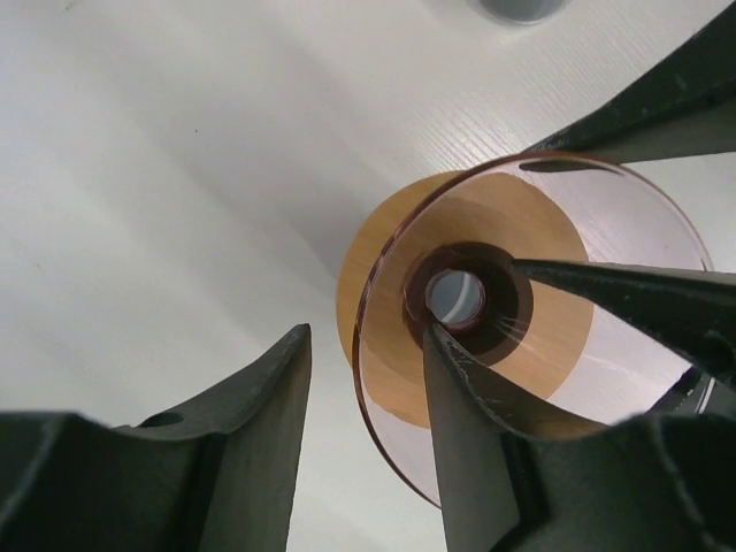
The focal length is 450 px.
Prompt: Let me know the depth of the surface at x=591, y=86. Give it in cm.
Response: about 34.3 cm

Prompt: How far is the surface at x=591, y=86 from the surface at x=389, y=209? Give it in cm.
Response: about 25.1 cm

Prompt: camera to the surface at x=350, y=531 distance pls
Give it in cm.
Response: about 35.7 cm

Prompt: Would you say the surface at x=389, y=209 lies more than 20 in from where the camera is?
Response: nope

